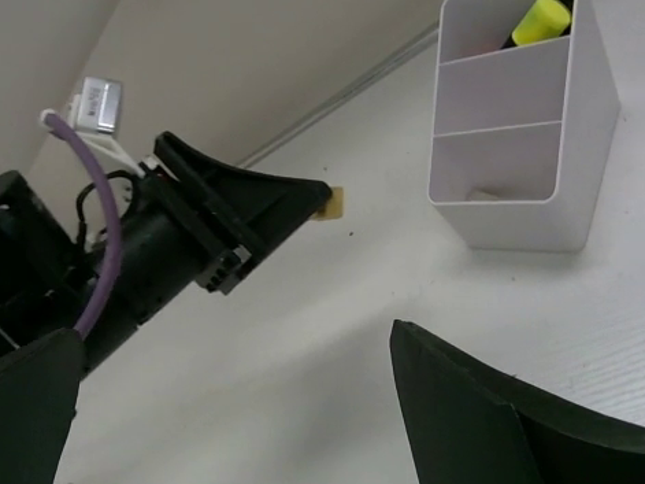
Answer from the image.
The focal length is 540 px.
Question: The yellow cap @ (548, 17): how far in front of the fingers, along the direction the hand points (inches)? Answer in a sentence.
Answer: The fingertips would come level with the yellow cap @ (548, 17) after a forward move of 10.3 in.

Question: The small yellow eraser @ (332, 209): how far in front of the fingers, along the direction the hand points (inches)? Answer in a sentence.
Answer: The fingertips would come level with the small yellow eraser @ (332, 209) after a forward move of 7.5 in.

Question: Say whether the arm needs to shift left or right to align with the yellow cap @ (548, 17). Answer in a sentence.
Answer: Relative to the end effector, the yellow cap @ (548, 17) falls on the right.

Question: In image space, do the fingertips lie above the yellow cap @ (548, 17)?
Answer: No.

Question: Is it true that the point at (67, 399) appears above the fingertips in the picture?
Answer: No.

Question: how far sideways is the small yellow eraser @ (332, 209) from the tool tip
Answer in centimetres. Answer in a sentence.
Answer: I need to move sideways to line up with the small yellow eraser @ (332, 209), and the move is 6.0 cm right.

